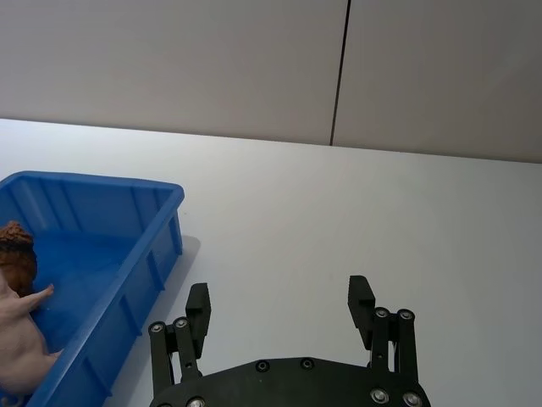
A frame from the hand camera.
distance from the point at column 51, row 349 to the box at column 93, row 181? Answer in a sentence.
Answer:
The direct distance between the point at column 51, row 349 and the box at column 93, row 181 works out to 15.1 centimetres.
Is the point at column 173, row 119 more in the foreground than the box at column 93, row 181? Return a boolean.
Answer:
false
Say whether the point at column 325, row 373 is located less than 30 centimetres from the camera that shot this. Return a boolean.
Answer:
true
Depth of the point at column 438, row 46 from the viewer? Answer in a sentence.
Answer:
The point at column 438, row 46 sits 44.4 centimetres from the camera.
Depth to the point at column 372, row 80, please. Answer in a sentence.
Answer:
The image puts the point at column 372, row 80 at a depth of 48.4 centimetres.
